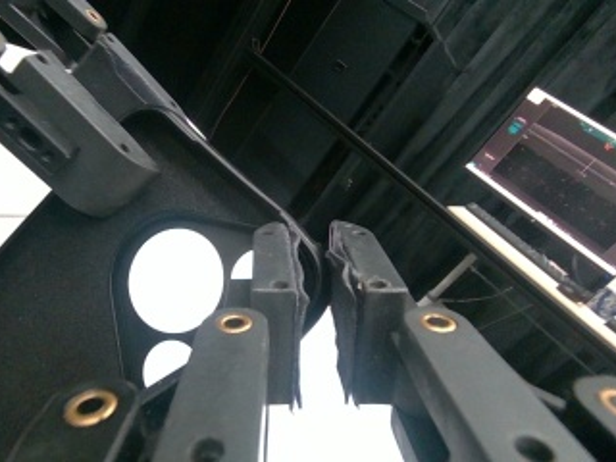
Input: Find the distance between pixel column 613, row 226 and the camera. [feet]
Output: 4.8 feet
Input: Camera distance of pixel column 599, row 189 in feet?
Output: 4.8 feet
Input: Of the two, pixel column 154, row 147 and pixel column 364, row 104, which is closest to the camera?
Output: pixel column 154, row 147
Input: What's the distance to pixel column 580, row 162 from the camera position in feet?
Output: 4.9 feet
Input: What depth does the camera see pixel column 20, row 308 at in feet?
Output: 0.3 feet
Input: What distance separates pixel column 412, row 436 from the camera in feet?
Output: 0.2 feet
